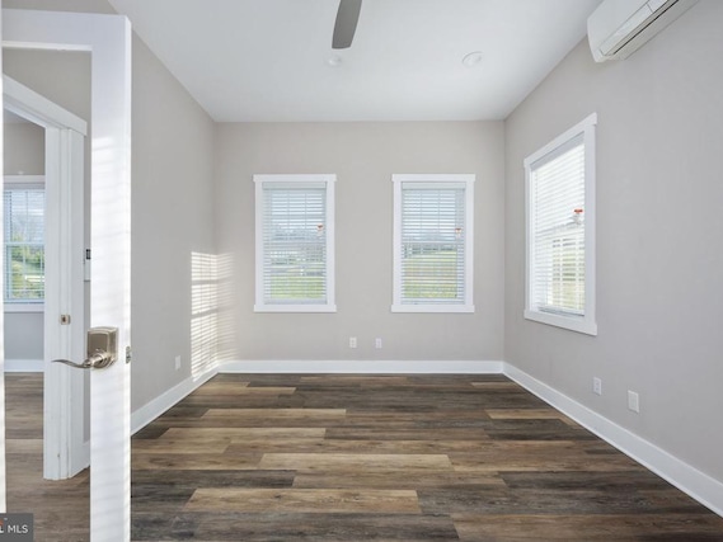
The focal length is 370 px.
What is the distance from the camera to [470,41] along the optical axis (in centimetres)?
274

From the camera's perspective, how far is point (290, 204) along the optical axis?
13.8ft

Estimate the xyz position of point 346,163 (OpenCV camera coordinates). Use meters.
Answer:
(-0.18, -1.22, 4.12)

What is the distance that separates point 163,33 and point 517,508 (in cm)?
374

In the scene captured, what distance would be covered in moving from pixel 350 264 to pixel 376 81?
1.86 m

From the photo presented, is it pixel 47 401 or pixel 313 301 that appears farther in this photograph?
pixel 313 301

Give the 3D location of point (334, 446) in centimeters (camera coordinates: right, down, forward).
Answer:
(-18, 117, 242)

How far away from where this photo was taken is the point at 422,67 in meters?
3.07

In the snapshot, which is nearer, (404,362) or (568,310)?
(568,310)

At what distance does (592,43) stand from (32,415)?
16.0ft

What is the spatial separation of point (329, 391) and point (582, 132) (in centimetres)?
303

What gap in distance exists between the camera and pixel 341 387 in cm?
362

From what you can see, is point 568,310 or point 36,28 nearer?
point 36,28

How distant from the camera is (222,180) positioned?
13.6 feet

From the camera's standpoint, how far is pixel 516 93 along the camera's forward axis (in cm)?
354

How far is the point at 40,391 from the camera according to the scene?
11.3 ft

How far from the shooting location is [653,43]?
214 centimetres

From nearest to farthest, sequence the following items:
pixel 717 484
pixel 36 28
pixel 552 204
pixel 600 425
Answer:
pixel 36 28, pixel 717 484, pixel 600 425, pixel 552 204

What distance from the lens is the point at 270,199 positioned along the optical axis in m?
4.19

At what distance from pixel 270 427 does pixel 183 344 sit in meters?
1.24

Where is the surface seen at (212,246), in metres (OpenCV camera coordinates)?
(-1.66, -0.27, 4.03)

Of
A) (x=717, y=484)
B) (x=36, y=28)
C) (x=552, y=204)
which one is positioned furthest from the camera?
(x=552, y=204)

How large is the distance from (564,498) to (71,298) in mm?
2853
